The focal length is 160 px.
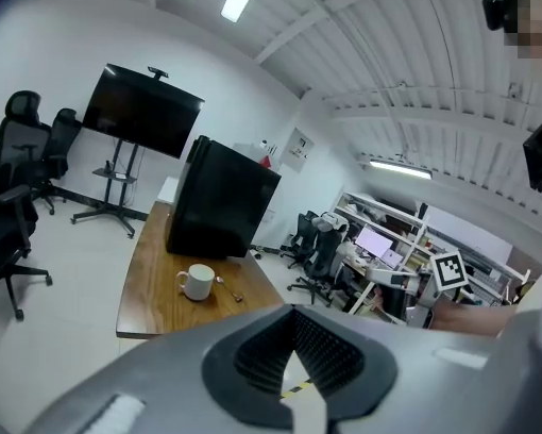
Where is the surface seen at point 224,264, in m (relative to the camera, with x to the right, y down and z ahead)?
(-0.222, 0.222, 0.735)

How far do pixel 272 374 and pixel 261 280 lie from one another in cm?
70.5

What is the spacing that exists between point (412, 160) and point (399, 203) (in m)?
1.805

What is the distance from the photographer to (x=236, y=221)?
72.3 centimetres

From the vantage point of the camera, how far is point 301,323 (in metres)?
0.090

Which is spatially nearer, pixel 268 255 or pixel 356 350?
pixel 356 350

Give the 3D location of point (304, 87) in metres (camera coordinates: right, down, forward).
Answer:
(0.518, -2.206, 2.311)

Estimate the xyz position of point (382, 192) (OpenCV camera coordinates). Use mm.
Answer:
(3007, -731, 3794)

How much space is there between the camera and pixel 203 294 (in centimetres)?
45.7

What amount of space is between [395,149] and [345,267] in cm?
258.4

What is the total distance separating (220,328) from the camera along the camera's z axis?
7.2 cm

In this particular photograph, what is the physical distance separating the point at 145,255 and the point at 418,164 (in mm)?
3988

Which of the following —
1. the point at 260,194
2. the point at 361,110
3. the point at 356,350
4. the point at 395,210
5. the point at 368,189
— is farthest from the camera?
the point at 368,189

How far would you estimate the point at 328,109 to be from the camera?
2556 mm

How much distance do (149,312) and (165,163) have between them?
199.6 cm

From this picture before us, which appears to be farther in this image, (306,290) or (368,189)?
(368,189)

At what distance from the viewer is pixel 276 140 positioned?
7.754ft

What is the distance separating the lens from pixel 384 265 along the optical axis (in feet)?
6.207

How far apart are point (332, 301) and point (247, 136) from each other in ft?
9.031

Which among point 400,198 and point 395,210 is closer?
point 395,210

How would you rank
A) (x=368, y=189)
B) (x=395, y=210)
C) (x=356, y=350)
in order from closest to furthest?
(x=356, y=350)
(x=395, y=210)
(x=368, y=189)

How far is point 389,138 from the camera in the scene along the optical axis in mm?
2353

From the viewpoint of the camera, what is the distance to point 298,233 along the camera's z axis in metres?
2.796
